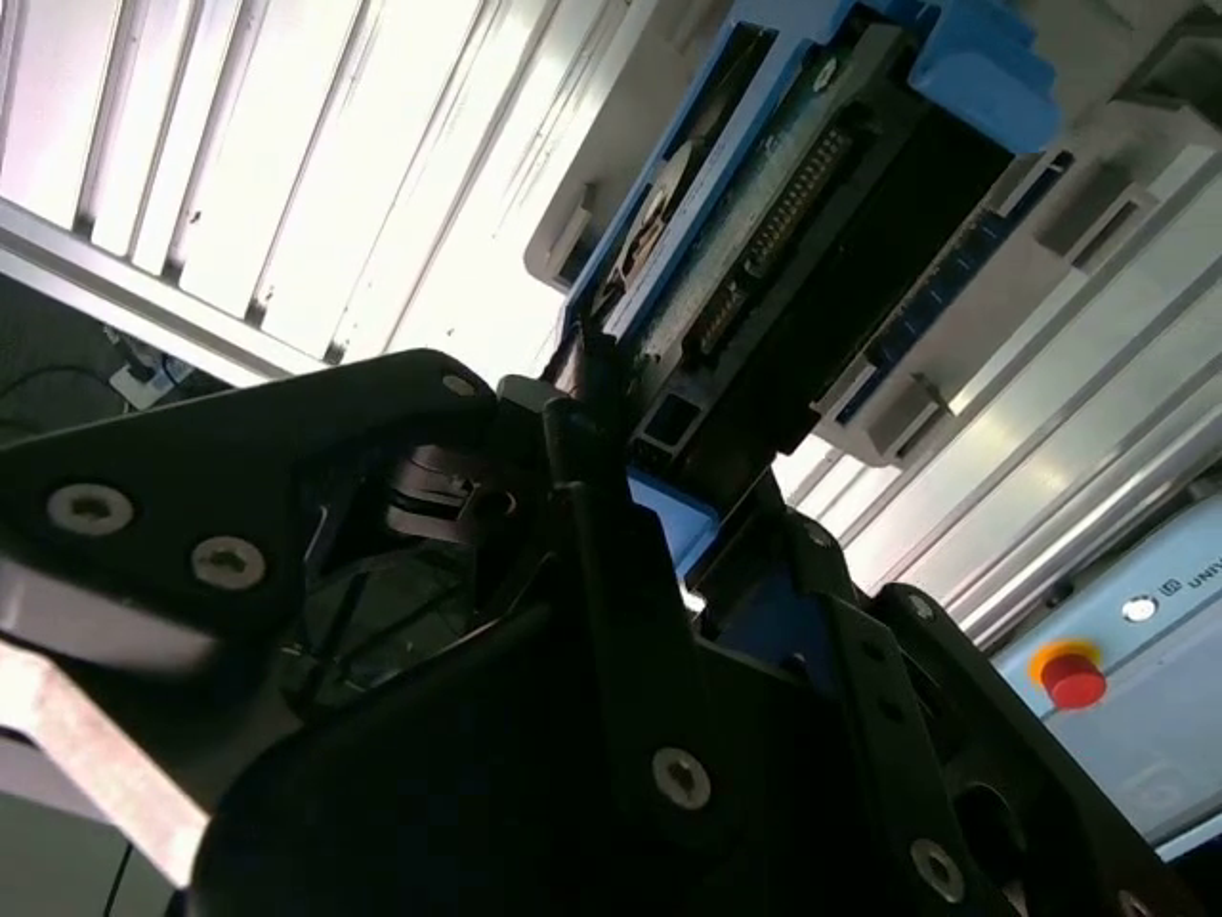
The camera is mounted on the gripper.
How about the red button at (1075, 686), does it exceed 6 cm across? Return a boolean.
False
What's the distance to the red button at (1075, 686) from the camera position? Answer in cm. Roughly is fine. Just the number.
39
